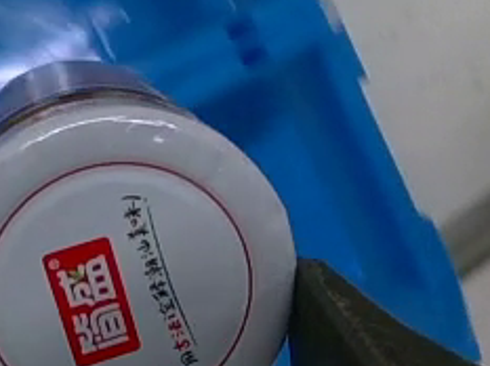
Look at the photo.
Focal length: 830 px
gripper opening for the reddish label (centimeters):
1.1
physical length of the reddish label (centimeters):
1.9
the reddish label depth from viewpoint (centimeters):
13.3
